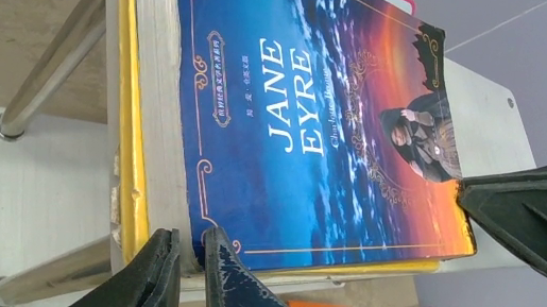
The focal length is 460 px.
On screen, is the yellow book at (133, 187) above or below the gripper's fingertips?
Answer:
above
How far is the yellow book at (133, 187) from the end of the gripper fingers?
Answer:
roughly 3.0 centimeters
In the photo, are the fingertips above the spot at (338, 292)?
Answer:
yes
